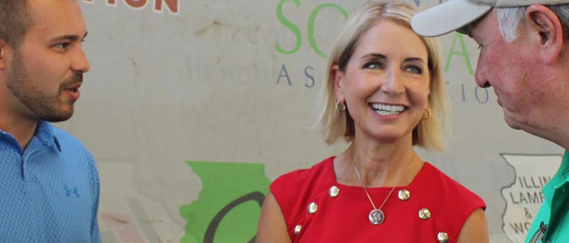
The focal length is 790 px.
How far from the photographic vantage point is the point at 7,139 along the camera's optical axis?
1456 millimetres

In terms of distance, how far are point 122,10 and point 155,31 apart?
4.2 inches

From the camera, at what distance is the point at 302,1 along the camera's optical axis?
2.38 m

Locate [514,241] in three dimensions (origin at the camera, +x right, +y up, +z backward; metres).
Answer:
(0.81, -0.42, -2.79)

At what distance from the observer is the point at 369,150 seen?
5.54 feet

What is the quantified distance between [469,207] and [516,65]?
63 centimetres

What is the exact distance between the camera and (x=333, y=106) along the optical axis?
1.82 metres

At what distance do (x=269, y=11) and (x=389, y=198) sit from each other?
33.9 inches

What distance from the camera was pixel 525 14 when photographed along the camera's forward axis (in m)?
1.02

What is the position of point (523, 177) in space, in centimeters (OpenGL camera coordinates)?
(86, -20, -287)

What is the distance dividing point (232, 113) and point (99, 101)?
1.28ft

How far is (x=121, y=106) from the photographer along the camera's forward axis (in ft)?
6.76

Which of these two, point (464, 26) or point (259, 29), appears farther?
point (259, 29)

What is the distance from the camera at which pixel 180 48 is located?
2148mm

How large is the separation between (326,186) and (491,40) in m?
0.69

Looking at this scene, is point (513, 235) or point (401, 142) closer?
point (401, 142)

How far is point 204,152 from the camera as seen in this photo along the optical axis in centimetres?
220

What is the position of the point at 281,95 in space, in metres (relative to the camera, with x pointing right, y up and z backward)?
(-0.01, 0.08, -2.33)

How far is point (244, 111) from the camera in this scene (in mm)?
2262

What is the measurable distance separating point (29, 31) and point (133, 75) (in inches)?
23.2

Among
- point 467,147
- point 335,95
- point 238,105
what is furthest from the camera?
point 467,147

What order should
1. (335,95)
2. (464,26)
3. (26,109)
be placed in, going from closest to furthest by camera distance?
(464,26), (26,109), (335,95)

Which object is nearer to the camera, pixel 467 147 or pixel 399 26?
pixel 399 26
